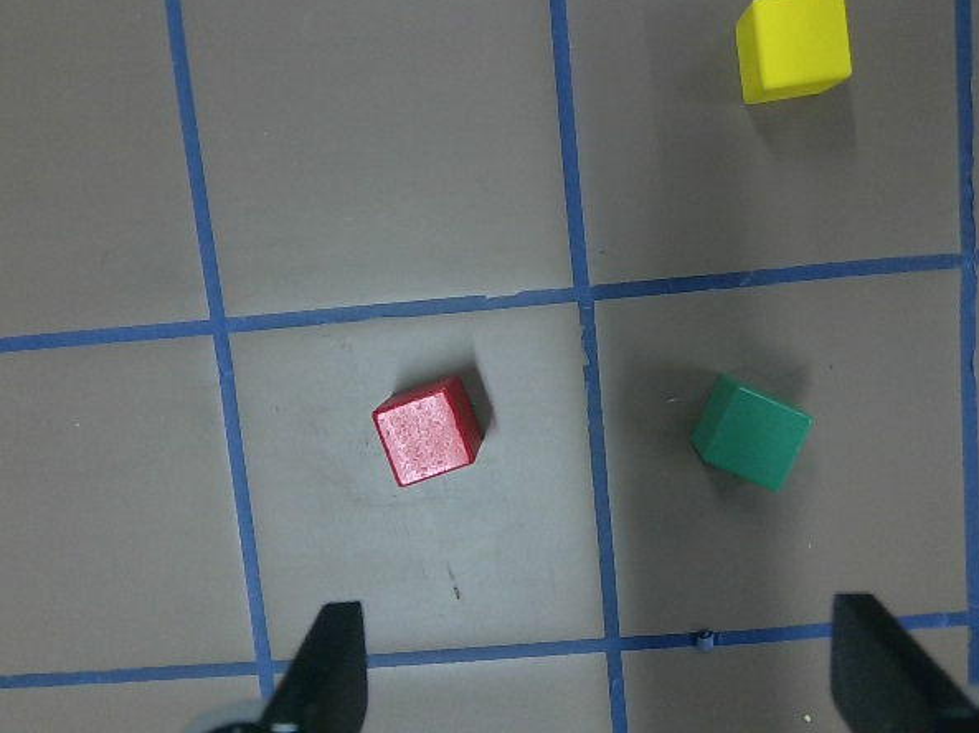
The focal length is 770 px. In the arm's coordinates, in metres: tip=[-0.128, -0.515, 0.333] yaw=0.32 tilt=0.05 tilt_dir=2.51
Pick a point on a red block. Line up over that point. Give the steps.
Red block: pixel (426, 426)
Spot straight below the gripper: (571, 390)
Error right in the image: about -0.087 m
Error up in the image: about -0.014 m
Image right, in the arm's axes = (cos(yaw), sin(yaw)) = (cos(0.32), sin(0.32)) = (0.949, 0.315)
Image up, in the arm's axes = (-sin(yaw), cos(yaw)) = (-0.315, 0.949)
Move = error right * image right + error up * image up = -0.087 * (0.949, 0.315) + (-0.014) * (-0.315, 0.949) = (-0.078, -0.041) m
Goal = tip + move = (-0.128, -0.515) + (-0.078, -0.041) = (-0.206, -0.556) m
Length of the move = sqrt((-0.078)^2 + (-0.041)^2) = 0.088 m
Lined up already (within 0.02 m)? 0.088 >= 0.02, so no
